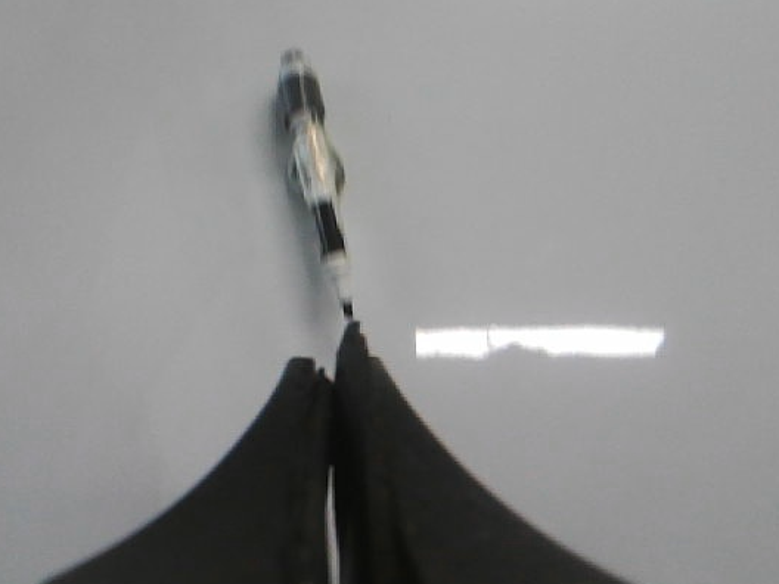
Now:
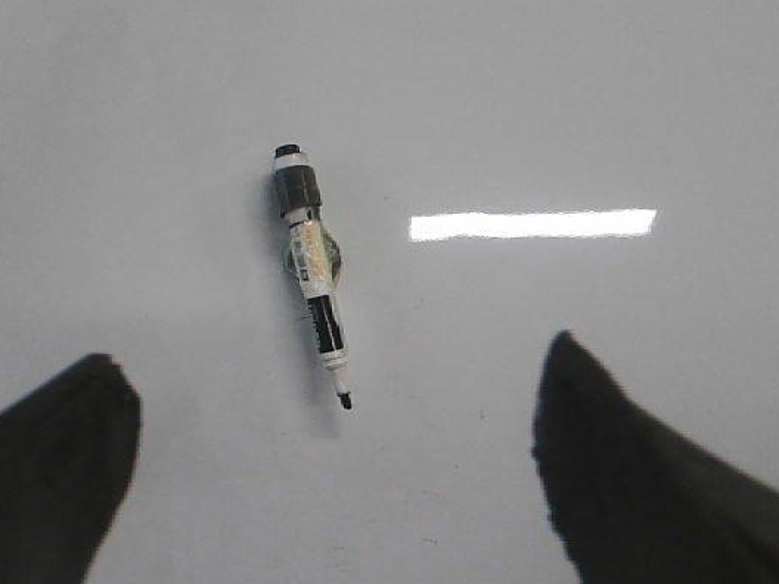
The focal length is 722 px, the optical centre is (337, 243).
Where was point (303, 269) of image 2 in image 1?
[305, 169]
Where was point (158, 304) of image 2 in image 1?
[159, 220]
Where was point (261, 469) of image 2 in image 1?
[257, 390]
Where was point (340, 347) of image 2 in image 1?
[341, 249]
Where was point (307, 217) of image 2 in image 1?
[310, 118]
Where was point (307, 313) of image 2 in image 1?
[310, 226]
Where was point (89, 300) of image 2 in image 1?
[89, 215]
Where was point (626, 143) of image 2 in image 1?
[631, 69]
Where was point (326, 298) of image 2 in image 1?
[330, 205]
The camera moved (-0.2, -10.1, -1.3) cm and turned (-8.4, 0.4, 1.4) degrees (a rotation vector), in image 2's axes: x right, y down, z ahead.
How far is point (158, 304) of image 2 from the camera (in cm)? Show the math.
Match in image 1: (159, 220)
Lens distortion: small
With the camera's turn undone = (159, 220) rotated by (8.4, -0.4, -1.4) degrees = (149, 117)
Parallax in y = 117 - 304 = -187 px
Pixels from centre = 117 - 243 = -126 px
Depth = (focal length * move down - pixels from centre * move ahead) / parallax = (722 * (-10.1) - (-126) * (-1.3)) / (-187) = (-7292.2 - 163.8) / (-187) = -7456 / (-187) = 39.9 cm
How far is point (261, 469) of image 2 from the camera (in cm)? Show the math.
Match in image 1: (257, 390)
Lens distortion: small
With the camera's turn undone = (257, 390) rotated by (8.4, -0.4, -1.4) degrees = (256, 284)
Parallax in y = 284 - 469 = -185 px
Pixels from centre = 284 - 243 = 41 px
Depth = (focal length * move down - pixels from centre * move ahead) / parallax = (722 * (-10.1) - 41 * (-1.3)) / (-185) = (-7292.2 - (-53.3)) / (-185) = -7238.9 / (-185) = 39.1 cm
